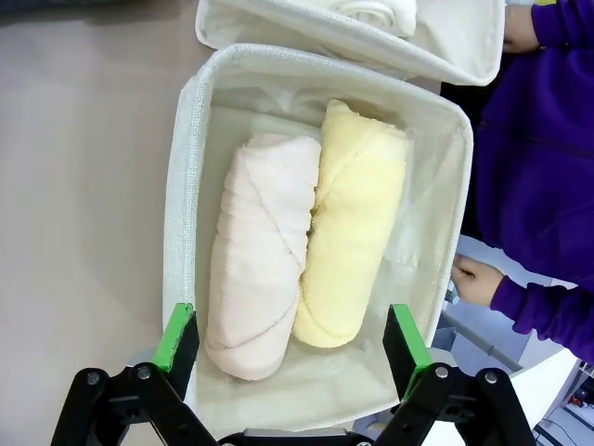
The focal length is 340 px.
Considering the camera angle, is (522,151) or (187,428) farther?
(522,151)

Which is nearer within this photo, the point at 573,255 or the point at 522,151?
the point at 573,255

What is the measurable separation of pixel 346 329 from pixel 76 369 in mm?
293

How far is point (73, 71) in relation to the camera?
0.714ft

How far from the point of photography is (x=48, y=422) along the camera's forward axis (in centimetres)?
28.1

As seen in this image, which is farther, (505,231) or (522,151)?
(505,231)

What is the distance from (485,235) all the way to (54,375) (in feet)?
2.089

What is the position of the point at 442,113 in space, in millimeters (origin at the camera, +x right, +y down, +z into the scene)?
(118, -95, 246)

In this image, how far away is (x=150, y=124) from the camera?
25.9 centimetres

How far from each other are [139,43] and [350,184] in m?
0.218

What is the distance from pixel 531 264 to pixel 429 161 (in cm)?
30.3

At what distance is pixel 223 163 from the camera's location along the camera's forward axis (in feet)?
0.960

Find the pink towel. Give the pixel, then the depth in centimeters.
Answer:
(260, 260), 26.2 centimeters

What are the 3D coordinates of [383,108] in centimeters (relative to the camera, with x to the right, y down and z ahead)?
(7.4, -10.4, 26.9)

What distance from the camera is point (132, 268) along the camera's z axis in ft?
0.935

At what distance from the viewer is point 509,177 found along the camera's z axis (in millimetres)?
418

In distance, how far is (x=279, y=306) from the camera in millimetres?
277

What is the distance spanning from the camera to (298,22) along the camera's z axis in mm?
173
